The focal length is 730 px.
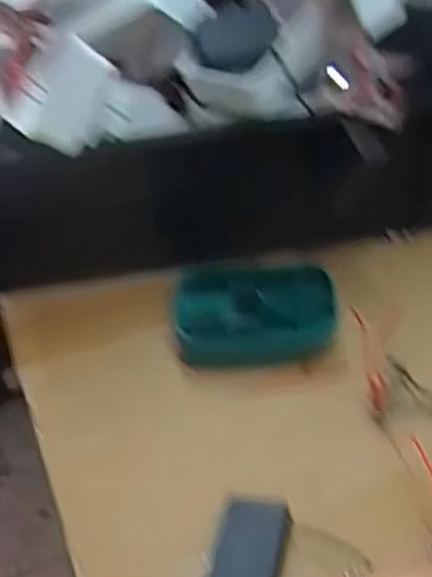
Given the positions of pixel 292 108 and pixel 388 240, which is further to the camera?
pixel 388 240

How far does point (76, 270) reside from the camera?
1.572ft

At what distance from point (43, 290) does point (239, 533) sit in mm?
227

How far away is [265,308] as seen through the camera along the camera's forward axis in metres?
0.421

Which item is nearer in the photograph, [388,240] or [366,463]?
[366,463]

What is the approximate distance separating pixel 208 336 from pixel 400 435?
11.7 centimetres

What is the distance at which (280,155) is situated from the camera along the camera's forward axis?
1.444ft

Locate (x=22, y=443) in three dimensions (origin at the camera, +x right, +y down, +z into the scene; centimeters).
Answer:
(-34.6, 27.8, 131.9)

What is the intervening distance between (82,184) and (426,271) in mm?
223

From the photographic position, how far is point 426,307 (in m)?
0.445

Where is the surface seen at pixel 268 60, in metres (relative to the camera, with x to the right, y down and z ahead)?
(0.029, -0.122, 0.398)

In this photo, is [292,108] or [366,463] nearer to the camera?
[366,463]

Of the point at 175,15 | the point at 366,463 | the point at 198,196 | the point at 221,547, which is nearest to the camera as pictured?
the point at 221,547

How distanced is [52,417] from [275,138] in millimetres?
208

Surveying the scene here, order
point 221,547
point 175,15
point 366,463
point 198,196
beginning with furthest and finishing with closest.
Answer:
point 198,196 > point 175,15 > point 366,463 > point 221,547

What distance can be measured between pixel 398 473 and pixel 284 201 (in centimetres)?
19.1

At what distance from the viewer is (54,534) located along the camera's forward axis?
1255mm

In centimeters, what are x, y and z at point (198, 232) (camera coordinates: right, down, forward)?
(-1.1, -3.6, 47.1)

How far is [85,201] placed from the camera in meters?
0.434

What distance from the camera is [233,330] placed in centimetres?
41.3

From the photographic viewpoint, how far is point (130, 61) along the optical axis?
1.484 feet

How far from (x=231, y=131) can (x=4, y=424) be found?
1.056 meters

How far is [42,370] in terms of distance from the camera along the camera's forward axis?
0.420 meters
